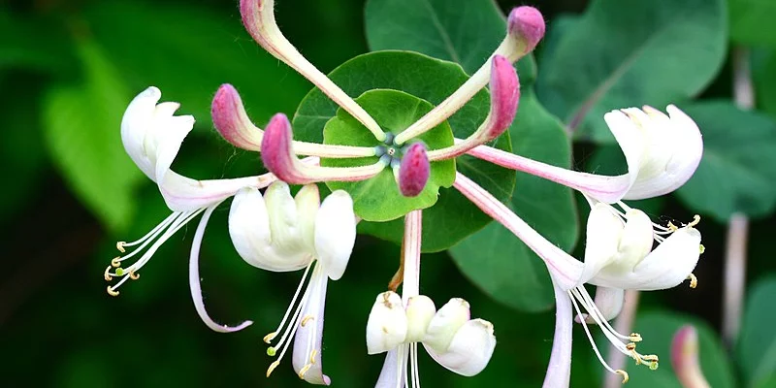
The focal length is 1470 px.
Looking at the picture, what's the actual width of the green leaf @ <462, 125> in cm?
3.4 cm
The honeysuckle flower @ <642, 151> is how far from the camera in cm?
21.5 cm
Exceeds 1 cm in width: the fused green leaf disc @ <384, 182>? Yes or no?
yes
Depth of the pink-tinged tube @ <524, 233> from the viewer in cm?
22.8 cm
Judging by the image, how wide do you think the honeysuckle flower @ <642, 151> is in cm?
1.3 cm
